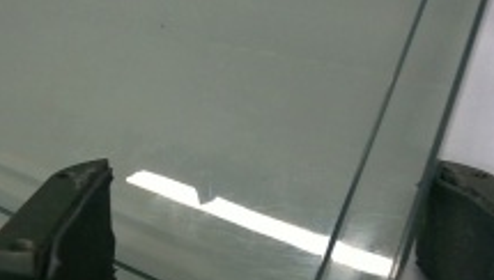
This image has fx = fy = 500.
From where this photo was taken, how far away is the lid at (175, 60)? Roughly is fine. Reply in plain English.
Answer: The z-distance from the camera to the lid at (175, 60) is 6 inches.
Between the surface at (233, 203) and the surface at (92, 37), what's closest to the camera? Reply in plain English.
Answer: Looking at the surface at (233, 203) and the surface at (92, 37), the camera sits closer to the surface at (233, 203).
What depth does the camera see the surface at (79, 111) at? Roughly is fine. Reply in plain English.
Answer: The z-distance from the camera to the surface at (79, 111) is 6 inches.
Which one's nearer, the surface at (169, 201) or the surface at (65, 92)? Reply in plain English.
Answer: From the camera's viewpoint, the closer of the surface at (169, 201) and the surface at (65, 92) is the surface at (169, 201).
